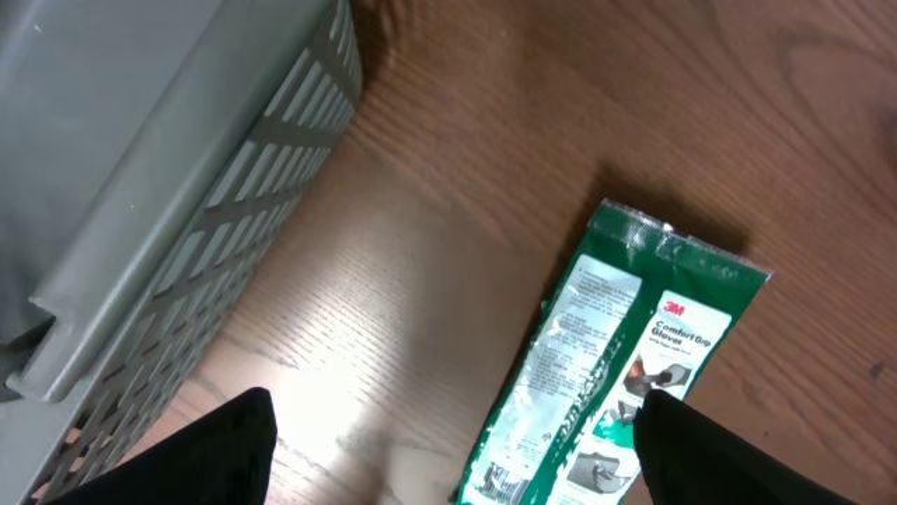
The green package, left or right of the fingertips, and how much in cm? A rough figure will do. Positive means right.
+15
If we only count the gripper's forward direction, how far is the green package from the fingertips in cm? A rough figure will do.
22
